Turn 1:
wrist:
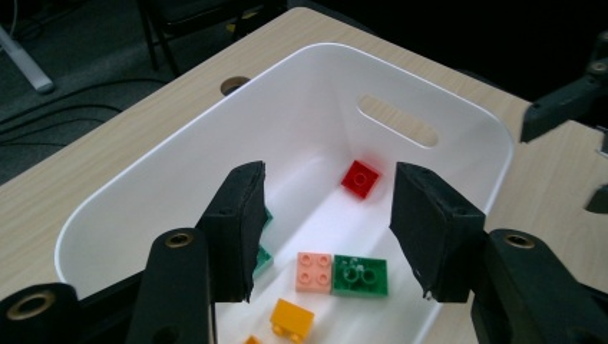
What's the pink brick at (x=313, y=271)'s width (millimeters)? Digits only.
31
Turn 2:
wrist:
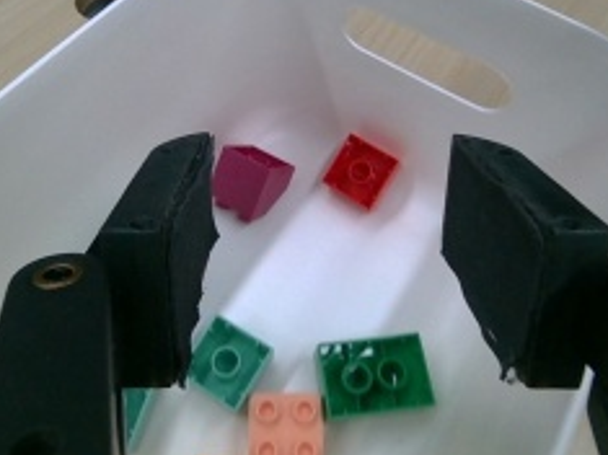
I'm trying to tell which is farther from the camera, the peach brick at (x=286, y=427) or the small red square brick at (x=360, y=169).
small red square brick
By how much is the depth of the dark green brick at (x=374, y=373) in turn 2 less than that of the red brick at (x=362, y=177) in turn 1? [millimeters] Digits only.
84
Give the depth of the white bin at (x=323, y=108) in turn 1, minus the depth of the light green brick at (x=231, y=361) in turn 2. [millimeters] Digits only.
64
